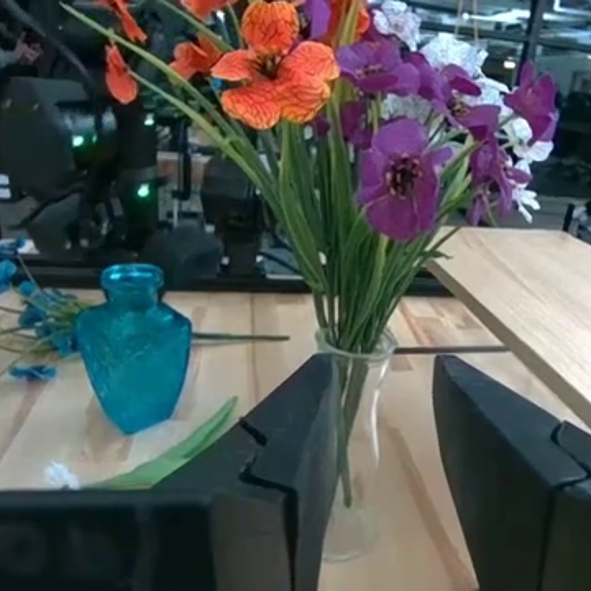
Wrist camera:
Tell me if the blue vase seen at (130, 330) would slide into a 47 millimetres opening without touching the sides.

no

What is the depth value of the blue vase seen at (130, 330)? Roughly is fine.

It's 15 inches away.

